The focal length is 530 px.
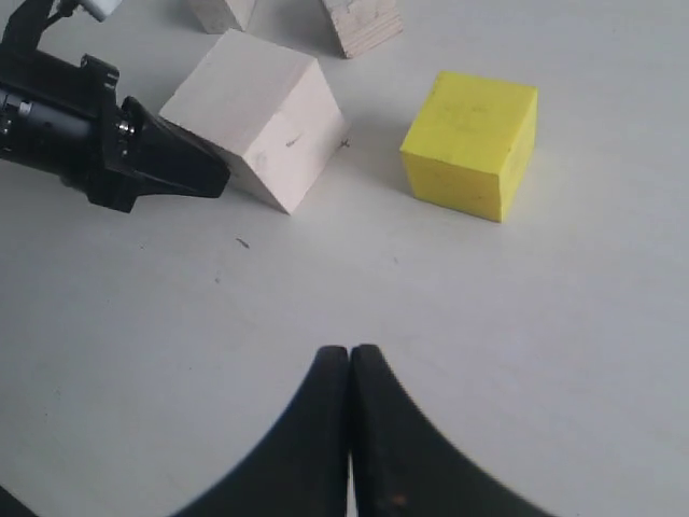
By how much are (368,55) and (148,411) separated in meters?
0.311

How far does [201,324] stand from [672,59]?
360 millimetres

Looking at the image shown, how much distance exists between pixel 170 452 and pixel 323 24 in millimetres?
352

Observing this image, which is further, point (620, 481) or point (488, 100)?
point (488, 100)

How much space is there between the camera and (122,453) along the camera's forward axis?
1.152ft

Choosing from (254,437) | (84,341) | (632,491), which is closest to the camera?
(632,491)

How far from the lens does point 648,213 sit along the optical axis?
0.313 metres

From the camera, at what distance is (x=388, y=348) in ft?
1.069

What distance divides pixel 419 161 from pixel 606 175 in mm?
120

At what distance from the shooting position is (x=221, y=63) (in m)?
0.354

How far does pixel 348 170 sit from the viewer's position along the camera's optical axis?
38.8 cm

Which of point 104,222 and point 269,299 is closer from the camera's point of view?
point 269,299

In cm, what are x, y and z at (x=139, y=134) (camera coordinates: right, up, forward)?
(-11.9, 6.1, 31.3)

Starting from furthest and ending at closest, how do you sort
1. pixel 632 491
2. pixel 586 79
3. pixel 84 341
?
pixel 84 341 > pixel 586 79 > pixel 632 491

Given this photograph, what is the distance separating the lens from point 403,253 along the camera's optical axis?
1.143 feet

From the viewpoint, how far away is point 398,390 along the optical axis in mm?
94

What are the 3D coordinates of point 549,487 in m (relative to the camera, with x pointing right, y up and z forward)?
(0.106, -0.127, 0.273)

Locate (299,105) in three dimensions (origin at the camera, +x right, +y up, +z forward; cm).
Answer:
(-2.7, 8.5, 33.7)

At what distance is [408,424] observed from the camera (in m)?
0.082

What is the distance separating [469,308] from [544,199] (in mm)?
84

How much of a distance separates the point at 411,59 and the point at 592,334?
23.9 cm

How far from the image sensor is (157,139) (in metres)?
0.321
